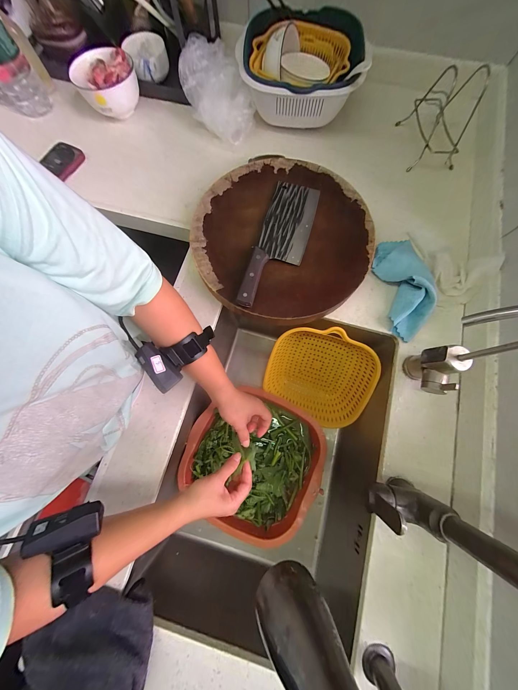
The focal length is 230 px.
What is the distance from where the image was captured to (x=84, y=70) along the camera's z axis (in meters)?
0.533

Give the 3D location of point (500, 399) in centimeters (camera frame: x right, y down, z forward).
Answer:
(38.7, 8.8, 36.2)

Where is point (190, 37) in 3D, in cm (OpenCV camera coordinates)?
(-14.3, -64.1, 47.1)

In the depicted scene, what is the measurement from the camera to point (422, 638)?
0.330 metres

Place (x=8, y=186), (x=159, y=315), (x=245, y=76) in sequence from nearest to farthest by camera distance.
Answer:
(x=8, y=186) < (x=159, y=315) < (x=245, y=76)

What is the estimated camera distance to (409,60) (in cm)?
56.6

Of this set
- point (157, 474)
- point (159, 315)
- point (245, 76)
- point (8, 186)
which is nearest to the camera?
point (8, 186)

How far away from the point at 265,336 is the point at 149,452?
1.284 feet

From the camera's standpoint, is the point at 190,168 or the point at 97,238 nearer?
the point at 97,238

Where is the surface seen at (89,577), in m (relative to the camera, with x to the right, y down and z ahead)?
(-0.193, 0.265, 0.258)

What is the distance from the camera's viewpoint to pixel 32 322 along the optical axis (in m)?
0.176

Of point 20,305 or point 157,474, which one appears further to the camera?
point 157,474

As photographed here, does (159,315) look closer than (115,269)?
No

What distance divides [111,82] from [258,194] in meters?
0.433

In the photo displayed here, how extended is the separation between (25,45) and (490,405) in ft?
4.024

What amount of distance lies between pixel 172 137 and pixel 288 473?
870 mm

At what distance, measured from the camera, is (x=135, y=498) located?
14.79 inches

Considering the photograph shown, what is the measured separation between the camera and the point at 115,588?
1.122ft

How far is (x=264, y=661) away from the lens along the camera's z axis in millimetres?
329

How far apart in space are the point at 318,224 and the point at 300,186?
98 millimetres

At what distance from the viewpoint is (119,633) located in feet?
1.027

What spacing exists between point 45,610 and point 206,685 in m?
0.263

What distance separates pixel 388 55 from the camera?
1.806ft
